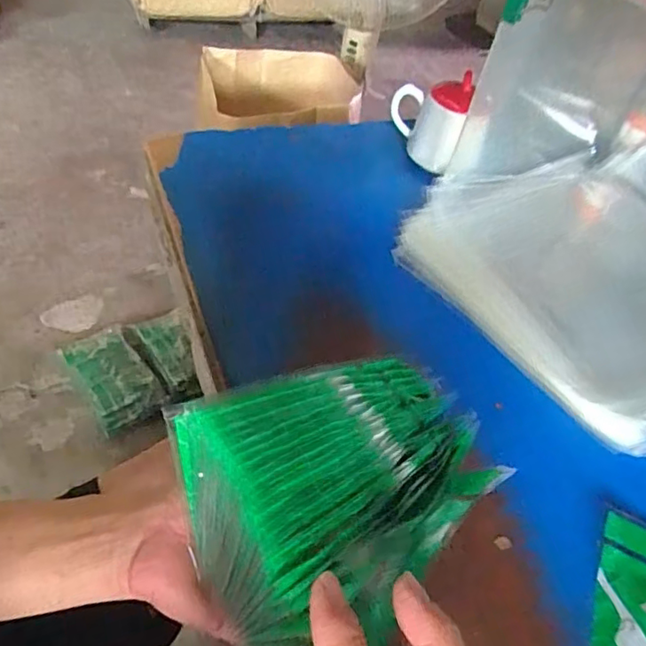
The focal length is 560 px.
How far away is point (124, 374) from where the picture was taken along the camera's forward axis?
49.79 inches

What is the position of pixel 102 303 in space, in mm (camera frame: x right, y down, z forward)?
(-595, -54, 1501)

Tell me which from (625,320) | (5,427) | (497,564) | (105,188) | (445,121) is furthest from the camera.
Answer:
(105,188)

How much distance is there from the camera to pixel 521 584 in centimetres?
39.5

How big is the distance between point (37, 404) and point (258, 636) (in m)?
1.153

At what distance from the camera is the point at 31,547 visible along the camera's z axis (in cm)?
30.9

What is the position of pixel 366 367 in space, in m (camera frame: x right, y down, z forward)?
(0.025, 0.025, 0.316)

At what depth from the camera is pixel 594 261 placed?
0.792 metres

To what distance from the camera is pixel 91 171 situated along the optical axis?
1.845 metres

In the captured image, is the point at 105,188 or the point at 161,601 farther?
the point at 105,188

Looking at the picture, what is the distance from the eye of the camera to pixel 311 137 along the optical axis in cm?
73.8

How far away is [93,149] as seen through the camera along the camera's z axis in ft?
6.309

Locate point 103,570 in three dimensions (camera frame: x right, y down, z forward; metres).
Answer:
(-0.121, 0.136, 0.306)

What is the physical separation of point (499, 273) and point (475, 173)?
146mm

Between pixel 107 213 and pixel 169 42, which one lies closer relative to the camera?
pixel 107 213

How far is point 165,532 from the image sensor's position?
308 millimetres

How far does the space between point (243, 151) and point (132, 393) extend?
726 mm

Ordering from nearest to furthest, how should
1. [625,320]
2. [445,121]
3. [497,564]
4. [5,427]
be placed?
[497,564]
[445,121]
[625,320]
[5,427]

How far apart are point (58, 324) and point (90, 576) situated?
1286 millimetres

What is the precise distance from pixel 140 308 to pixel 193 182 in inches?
34.75

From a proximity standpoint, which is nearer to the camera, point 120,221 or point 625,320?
point 625,320

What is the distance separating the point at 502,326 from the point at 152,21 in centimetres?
245.7

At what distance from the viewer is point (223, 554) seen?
11.58 inches
